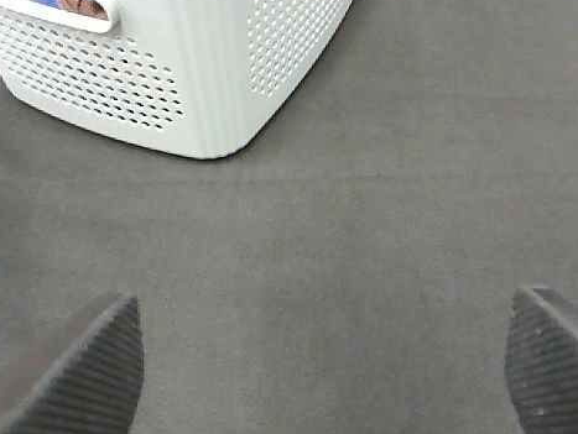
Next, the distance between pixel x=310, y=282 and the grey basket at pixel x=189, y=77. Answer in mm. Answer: Roughly 160 millimetres in a straight line.
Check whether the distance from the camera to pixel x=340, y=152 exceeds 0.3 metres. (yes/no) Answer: yes
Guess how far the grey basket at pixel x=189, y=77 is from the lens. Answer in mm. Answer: 409 millimetres.
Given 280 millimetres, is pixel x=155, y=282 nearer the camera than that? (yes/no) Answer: no
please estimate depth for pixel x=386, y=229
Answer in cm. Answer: Its depth is about 44.4 centimetres.
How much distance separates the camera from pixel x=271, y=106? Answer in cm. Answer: Its depth is about 49.8 centimetres.
